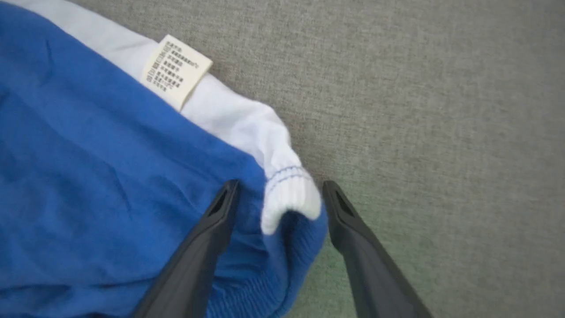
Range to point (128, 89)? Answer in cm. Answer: About 9.6 cm from the camera.
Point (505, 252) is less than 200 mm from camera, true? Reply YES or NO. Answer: YES
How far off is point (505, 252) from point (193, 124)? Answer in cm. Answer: roughly 16.9 cm
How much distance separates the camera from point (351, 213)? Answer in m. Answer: Depth: 0.085 m.
